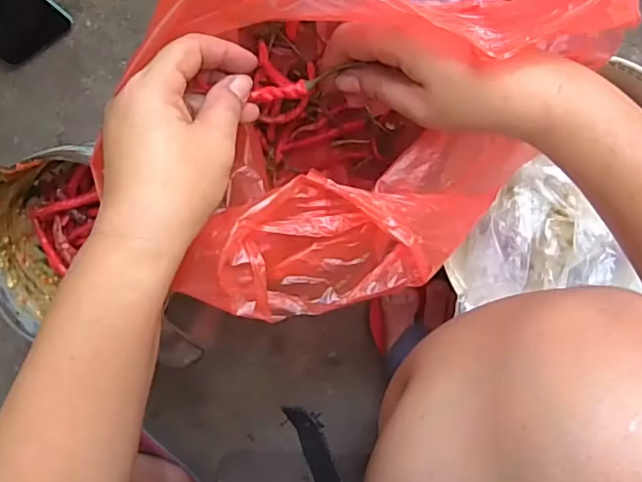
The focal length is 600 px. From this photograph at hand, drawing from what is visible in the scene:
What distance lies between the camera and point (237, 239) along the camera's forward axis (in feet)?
0.99

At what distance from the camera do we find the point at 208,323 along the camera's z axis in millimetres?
389

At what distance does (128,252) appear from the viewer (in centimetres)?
25.0

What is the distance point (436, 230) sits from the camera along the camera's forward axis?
32.8cm

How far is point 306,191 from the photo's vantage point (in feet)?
1.02

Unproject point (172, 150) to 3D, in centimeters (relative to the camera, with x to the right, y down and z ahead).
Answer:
(-6.5, -4.0, 25.8)

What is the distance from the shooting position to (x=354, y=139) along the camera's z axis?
1.609 feet

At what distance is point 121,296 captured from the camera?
0.25 meters

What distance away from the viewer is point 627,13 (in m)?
0.26

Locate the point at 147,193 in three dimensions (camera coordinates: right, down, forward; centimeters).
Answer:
(-7.5, -2.1, 25.3)

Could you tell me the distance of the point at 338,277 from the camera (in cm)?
34.2

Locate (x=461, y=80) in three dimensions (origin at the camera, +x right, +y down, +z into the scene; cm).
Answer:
(6.7, -7.6, 27.3)
